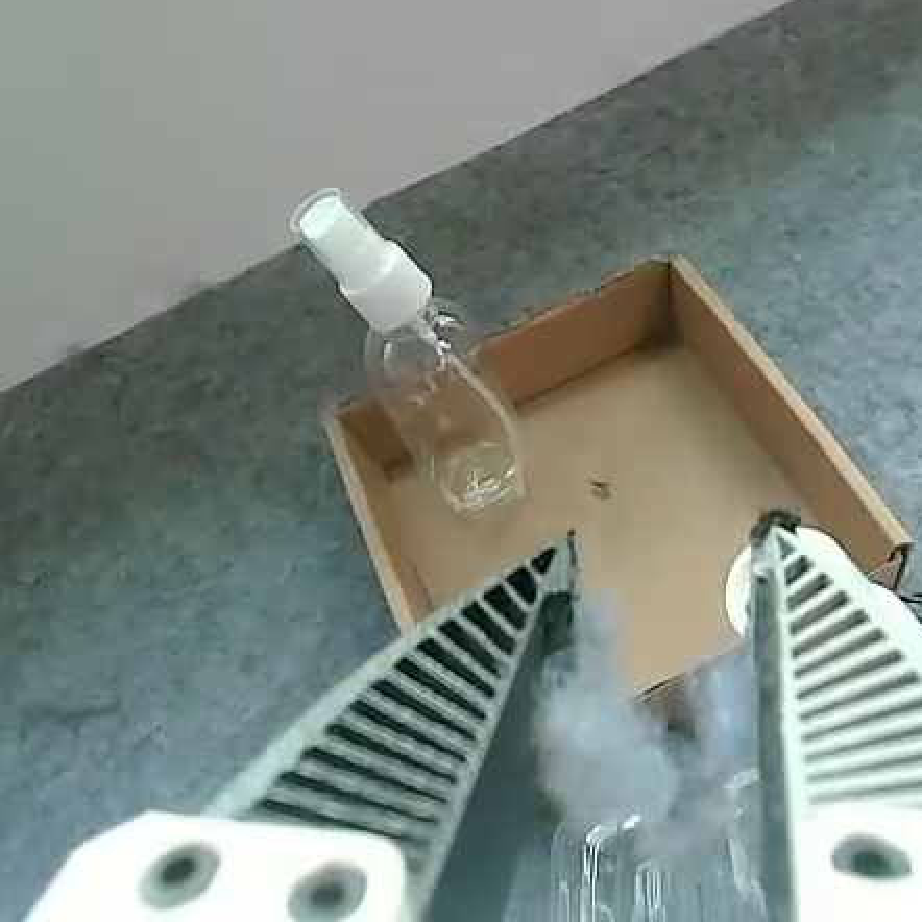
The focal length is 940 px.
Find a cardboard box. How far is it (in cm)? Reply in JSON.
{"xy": [653, 468], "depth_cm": 36.3}
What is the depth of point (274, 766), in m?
0.088
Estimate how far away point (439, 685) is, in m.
0.103
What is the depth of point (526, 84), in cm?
48.1
